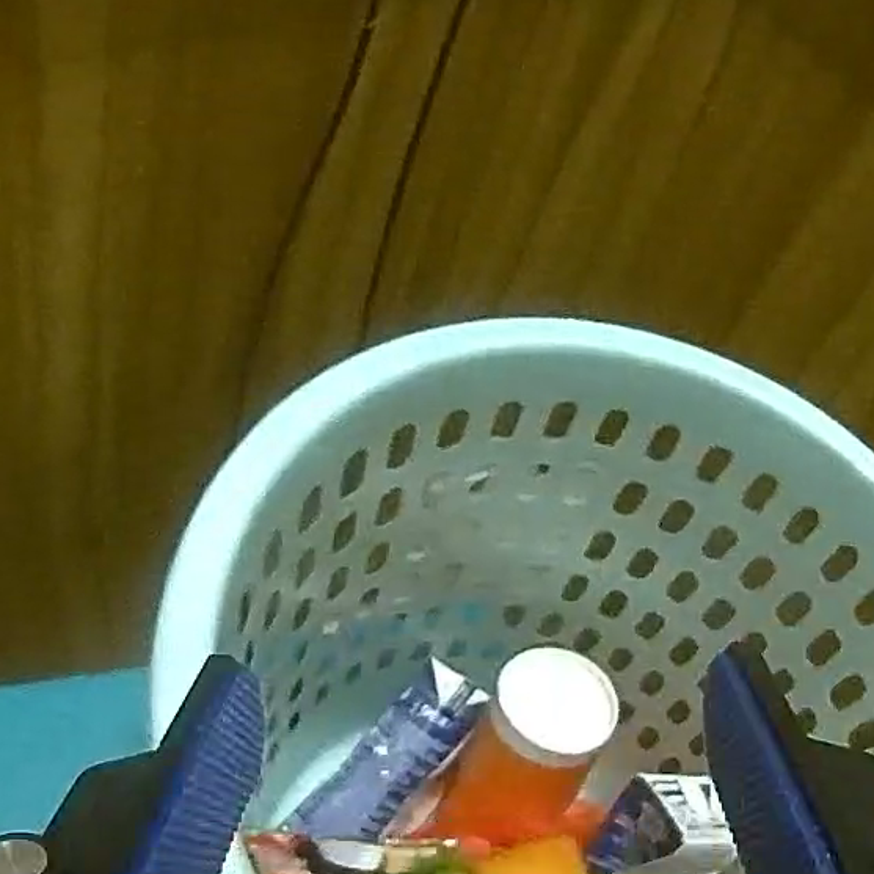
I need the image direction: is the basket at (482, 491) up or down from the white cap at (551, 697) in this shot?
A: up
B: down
A: up
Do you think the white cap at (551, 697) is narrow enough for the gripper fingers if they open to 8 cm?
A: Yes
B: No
A: Yes
